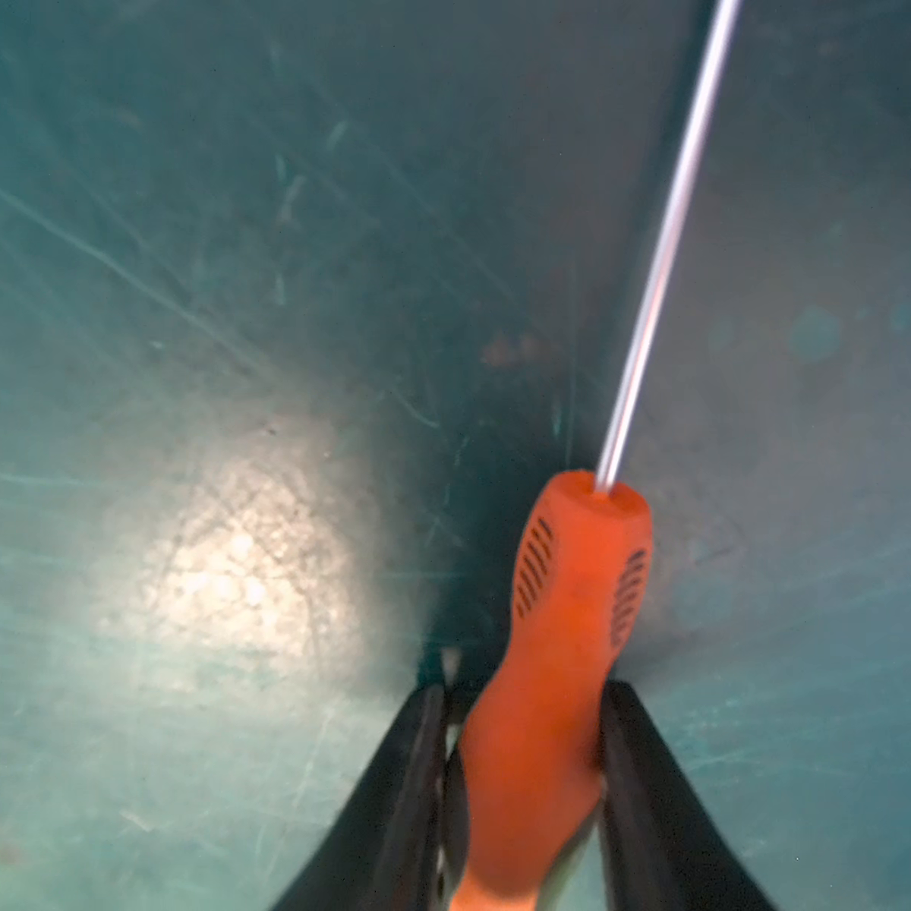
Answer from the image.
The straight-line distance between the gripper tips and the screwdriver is 1.0 inches.
